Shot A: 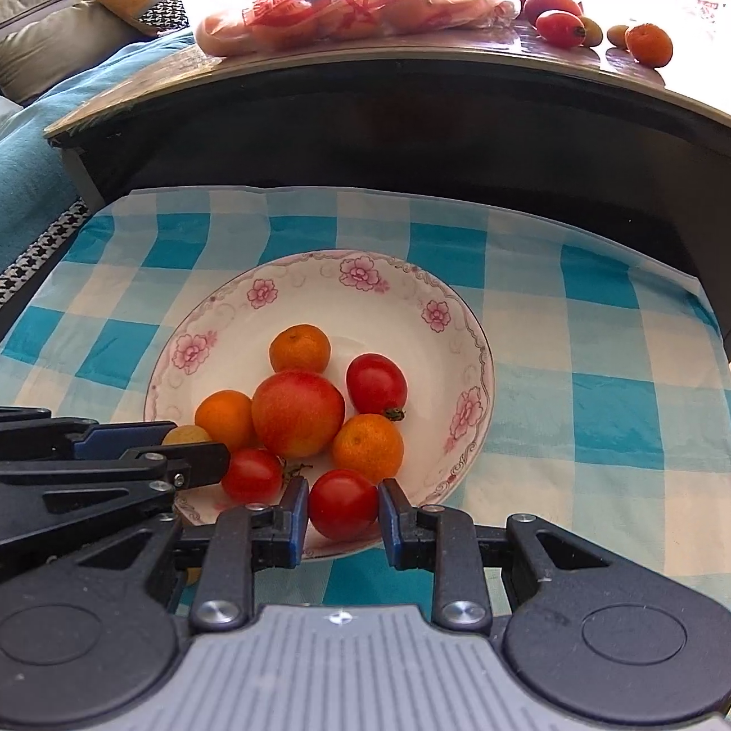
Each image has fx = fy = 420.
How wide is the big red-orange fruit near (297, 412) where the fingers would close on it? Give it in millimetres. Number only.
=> 44
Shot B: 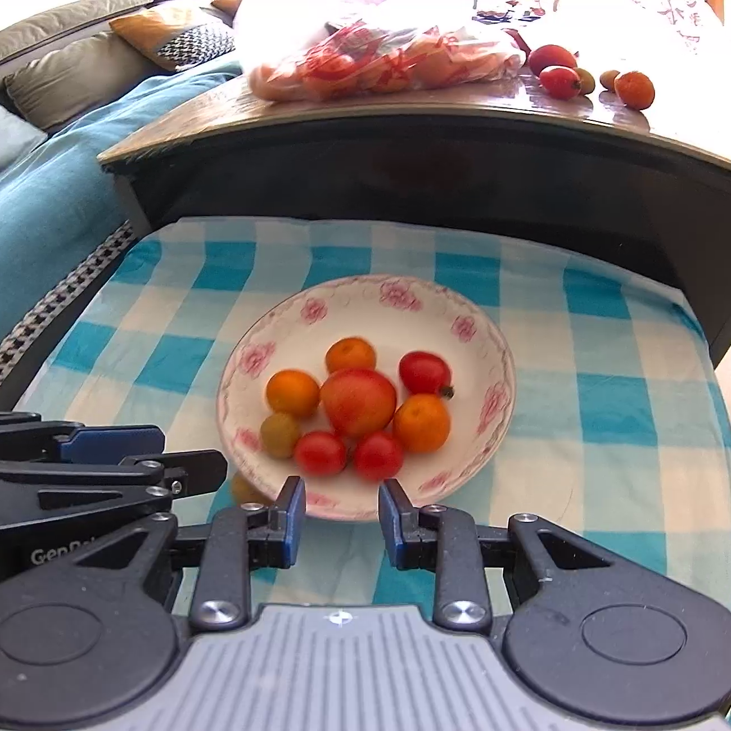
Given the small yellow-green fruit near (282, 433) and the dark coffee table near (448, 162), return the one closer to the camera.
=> small yellow-green fruit
